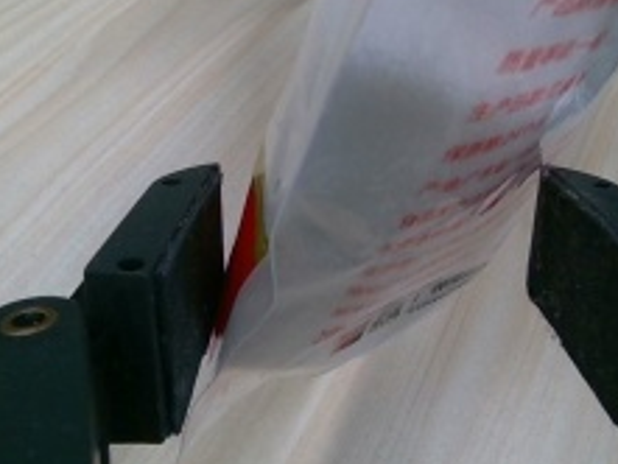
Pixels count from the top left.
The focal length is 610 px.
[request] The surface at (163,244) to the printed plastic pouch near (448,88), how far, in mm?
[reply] ~43 millimetres
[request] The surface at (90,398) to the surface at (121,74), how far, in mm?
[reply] ~218 millimetres
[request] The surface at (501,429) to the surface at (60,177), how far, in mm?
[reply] ~177 millimetres
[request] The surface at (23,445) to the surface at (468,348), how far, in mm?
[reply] ~180 millimetres
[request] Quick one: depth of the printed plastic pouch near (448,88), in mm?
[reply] ~77 millimetres
